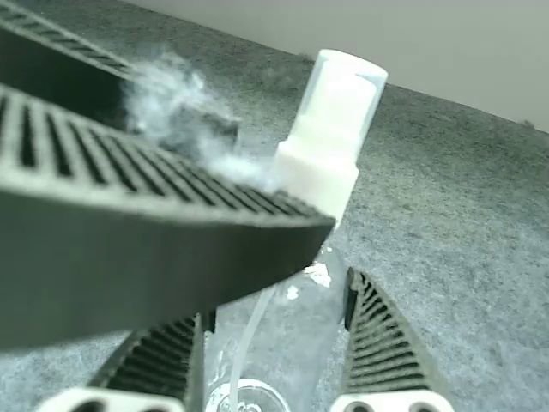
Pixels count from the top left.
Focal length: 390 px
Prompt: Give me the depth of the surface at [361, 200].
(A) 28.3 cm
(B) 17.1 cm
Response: (A) 28.3 cm

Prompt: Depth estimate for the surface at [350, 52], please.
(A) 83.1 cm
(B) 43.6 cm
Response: (B) 43.6 cm

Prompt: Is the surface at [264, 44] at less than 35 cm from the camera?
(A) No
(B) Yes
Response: (A) No

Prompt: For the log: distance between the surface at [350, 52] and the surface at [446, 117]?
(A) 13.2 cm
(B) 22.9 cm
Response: (A) 13.2 cm

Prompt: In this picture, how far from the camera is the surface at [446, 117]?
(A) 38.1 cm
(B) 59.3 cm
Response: (A) 38.1 cm

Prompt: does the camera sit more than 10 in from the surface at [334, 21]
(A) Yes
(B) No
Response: (A) Yes

